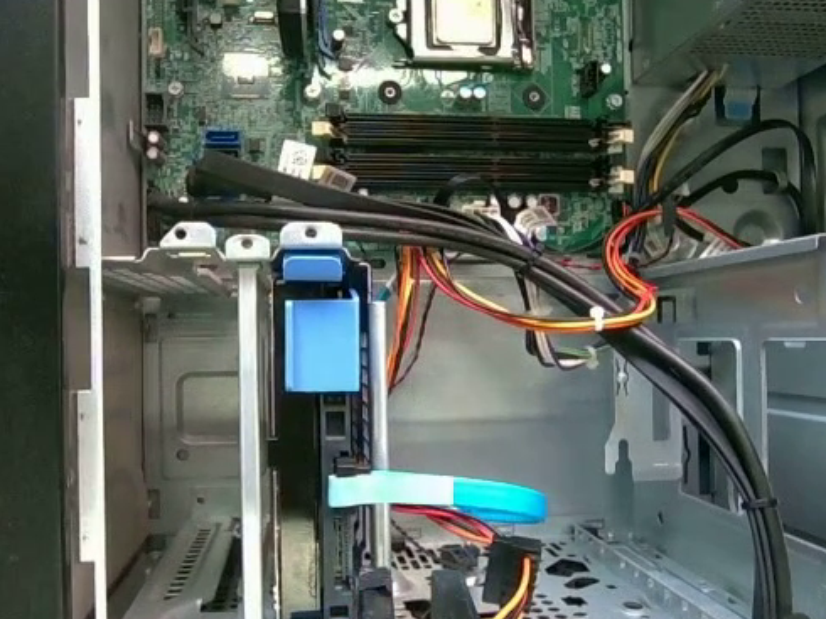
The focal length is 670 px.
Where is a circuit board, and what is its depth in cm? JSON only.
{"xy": [216, 69], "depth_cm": 32.5}
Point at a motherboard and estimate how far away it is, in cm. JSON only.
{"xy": [408, 61], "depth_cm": 33.5}
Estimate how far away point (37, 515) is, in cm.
16.4
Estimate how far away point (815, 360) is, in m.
0.282
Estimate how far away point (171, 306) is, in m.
0.336
